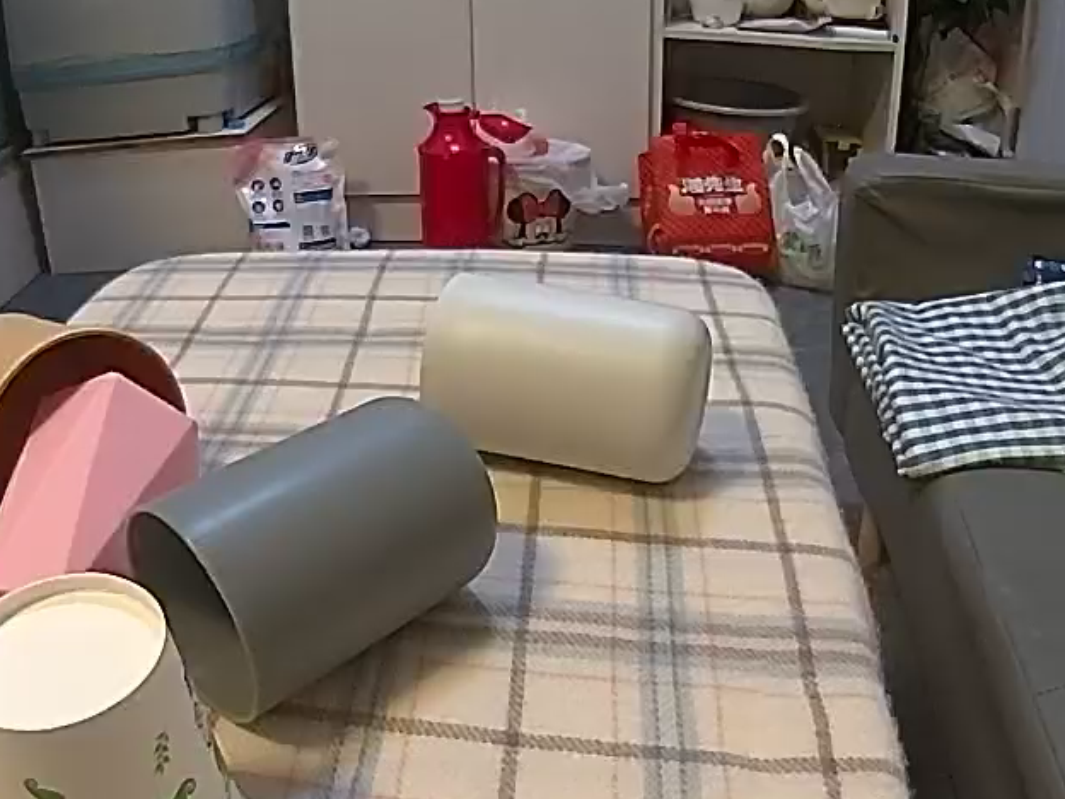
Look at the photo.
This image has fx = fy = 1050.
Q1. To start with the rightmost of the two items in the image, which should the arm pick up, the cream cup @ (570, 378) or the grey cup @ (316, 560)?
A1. the cream cup

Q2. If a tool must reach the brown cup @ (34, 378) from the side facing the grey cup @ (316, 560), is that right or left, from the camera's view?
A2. right

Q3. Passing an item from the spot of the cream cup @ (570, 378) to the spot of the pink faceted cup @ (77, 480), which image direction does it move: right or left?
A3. left

